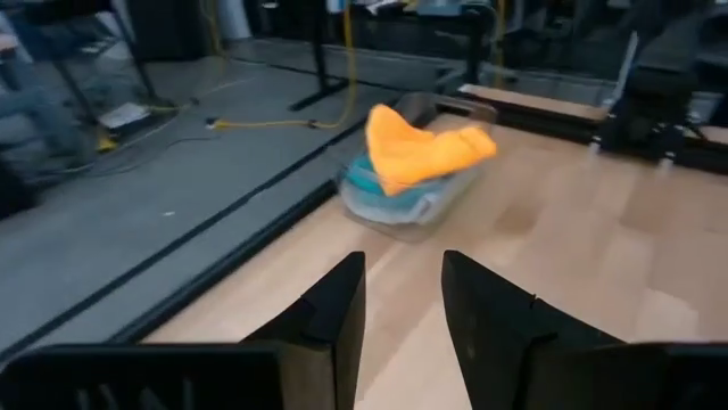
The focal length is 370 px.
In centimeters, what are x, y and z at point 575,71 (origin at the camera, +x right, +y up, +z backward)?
(162.7, 108.0, -286.2)

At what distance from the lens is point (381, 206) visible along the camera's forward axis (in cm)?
52.0

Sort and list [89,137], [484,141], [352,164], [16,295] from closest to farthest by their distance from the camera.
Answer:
[484,141], [352,164], [16,295], [89,137]

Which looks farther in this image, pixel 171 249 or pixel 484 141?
pixel 171 249

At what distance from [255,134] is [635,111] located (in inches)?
102.08

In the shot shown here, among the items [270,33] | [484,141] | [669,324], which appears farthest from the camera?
[270,33]

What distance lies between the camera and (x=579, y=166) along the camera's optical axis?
633mm

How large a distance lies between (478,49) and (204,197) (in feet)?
6.101

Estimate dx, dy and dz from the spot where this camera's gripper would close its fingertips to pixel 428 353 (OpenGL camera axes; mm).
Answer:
(53, -130, -270)

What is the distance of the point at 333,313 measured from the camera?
6.8 centimetres

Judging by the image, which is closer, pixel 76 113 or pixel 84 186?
pixel 84 186

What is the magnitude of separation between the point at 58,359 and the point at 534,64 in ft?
11.445

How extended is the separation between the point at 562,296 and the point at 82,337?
1767 mm

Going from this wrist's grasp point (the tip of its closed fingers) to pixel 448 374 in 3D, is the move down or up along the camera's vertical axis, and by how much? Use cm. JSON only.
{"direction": "down", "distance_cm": 14.3}

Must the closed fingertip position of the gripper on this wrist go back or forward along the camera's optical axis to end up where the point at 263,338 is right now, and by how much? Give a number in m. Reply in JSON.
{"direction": "back", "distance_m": 0.051}

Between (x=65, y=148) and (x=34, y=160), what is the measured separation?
19.2 centimetres

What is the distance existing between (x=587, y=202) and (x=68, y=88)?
11.918 feet

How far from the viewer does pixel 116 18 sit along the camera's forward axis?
272.1cm

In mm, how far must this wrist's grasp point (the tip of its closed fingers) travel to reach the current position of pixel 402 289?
348

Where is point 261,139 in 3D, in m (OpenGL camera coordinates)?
(-0.791, 0.517, -2.735)

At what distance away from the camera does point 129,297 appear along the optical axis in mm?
1613

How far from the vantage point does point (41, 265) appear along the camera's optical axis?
1.817m

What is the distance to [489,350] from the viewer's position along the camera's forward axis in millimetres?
73

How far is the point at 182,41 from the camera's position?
4141 millimetres

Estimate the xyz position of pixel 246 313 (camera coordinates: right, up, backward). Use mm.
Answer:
(-144, -124, -436)

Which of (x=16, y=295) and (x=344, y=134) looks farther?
(x=344, y=134)

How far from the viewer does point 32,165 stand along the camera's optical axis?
2.482 m
